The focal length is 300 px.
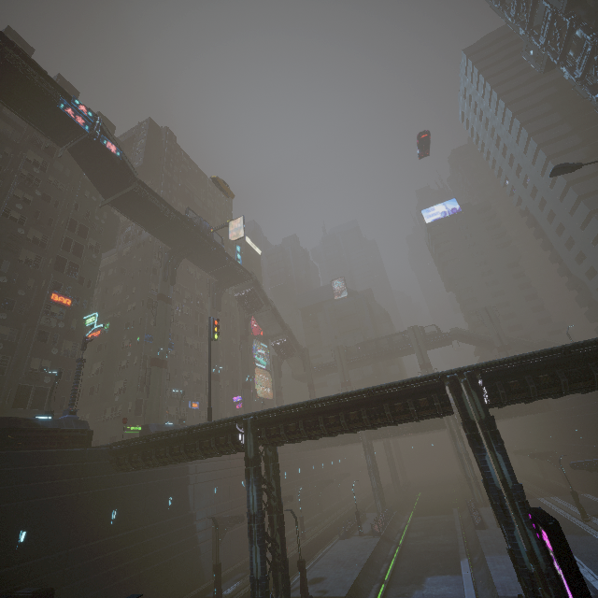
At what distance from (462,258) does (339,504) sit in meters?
65.5

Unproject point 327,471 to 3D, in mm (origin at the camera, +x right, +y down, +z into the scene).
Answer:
(6073, 36738, 63719)

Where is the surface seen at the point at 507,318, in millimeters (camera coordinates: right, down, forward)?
(48585, 4456, 69562)

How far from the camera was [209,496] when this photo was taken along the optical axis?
105 ft

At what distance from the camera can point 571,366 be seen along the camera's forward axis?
14.7 meters

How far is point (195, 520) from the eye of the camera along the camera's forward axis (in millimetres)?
29344

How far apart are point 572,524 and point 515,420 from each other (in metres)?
39.1

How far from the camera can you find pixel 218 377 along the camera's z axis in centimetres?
4625

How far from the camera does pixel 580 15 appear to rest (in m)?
32.9

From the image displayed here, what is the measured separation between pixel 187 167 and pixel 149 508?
223ft

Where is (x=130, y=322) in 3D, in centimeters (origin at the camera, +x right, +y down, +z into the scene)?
(-2496, 353, 4425)

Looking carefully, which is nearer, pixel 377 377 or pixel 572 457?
pixel 572 457

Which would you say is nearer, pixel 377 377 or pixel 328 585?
pixel 328 585

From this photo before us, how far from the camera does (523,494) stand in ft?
45.0

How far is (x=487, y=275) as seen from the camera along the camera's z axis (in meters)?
75.0

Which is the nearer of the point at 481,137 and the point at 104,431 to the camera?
the point at 104,431

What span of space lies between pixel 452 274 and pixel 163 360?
2823 inches

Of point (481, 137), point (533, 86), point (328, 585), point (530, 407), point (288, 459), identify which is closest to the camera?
point (328, 585)

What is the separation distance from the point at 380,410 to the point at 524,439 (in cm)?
6442

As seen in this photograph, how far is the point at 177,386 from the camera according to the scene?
47219 millimetres

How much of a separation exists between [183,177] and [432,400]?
7215cm

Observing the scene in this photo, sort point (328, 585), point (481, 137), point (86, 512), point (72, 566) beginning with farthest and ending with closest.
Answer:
point (481, 137) → point (328, 585) → point (86, 512) → point (72, 566)

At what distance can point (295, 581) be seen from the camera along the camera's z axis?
25453 mm
